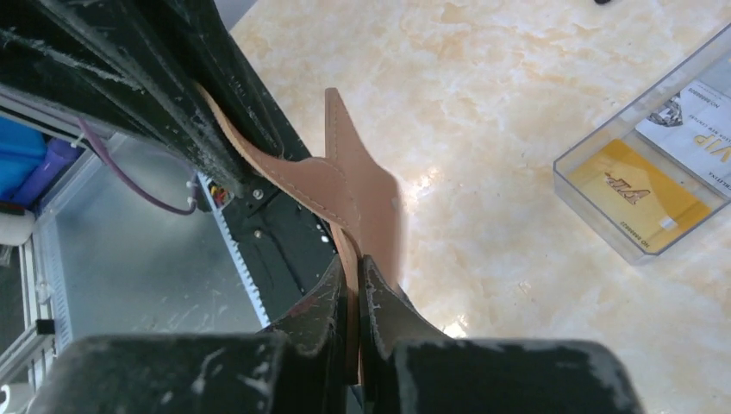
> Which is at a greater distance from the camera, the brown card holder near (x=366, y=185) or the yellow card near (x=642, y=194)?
yellow card
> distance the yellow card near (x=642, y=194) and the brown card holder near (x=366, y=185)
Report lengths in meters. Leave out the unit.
0.252
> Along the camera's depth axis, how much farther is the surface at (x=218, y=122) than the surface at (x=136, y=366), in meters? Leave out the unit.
0.061
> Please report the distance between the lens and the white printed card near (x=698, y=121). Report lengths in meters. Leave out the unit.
0.293
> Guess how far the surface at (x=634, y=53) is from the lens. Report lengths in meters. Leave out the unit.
0.342
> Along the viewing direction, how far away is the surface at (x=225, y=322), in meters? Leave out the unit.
0.468
